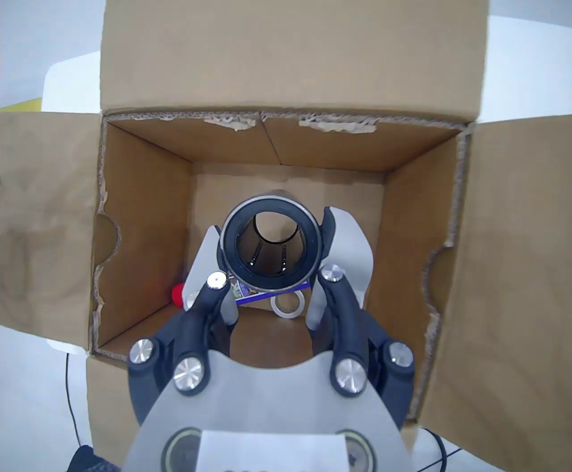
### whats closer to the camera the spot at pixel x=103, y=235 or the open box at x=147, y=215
The spot at pixel x=103, y=235.

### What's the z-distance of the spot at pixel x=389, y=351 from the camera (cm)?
Approximately 6.8 cm.

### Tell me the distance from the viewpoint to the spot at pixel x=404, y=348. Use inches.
Approximately 2.7 in.

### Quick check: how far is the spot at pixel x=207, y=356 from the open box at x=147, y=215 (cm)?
Approximately 25.0 cm.

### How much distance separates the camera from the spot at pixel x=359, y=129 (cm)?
Approximately 16.0 cm.

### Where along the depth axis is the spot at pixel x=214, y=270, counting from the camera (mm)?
Approximately 101 mm.

